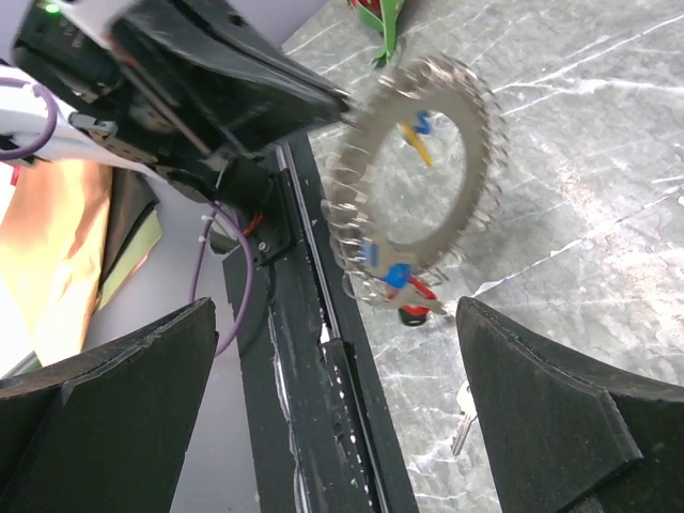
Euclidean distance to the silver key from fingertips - 0.21 meters
